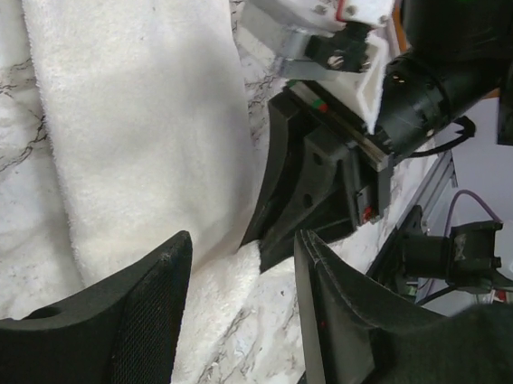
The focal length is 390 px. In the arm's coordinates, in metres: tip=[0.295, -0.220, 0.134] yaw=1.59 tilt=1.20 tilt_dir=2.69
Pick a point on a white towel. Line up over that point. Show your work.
White towel: pixel (134, 50)
Where the gripper would land: (99, 235)
Error right in the picture ≈ 0.011 m
Error up in the picture ≈ 0.109 m
Picture right, in the arm's axes = (cos(yaw), sin(yaw)) = (cos(1.59), sin(1.59)) = (-0.019, 1.000)
Picture up, in the arm's axes = (-sin(yaw), cos(yaw)) = (-1.000, -0.019)
Move = error right × picture right + error up × picture up = 0.011 × (-0.019, 1.000) + 0.109 × (-1.000, -0.019) = (-0.109, 0.009) m
Goal = tip + move = (0.295, -0.220) + (-0.109, 0.009) = (0.186, -0.211) m
Distance to move = √((-0.109)² + 0.009²) = 0.109 m
Lined up already (within 0.02 m)? 0.109 ≥ 0.02, so no
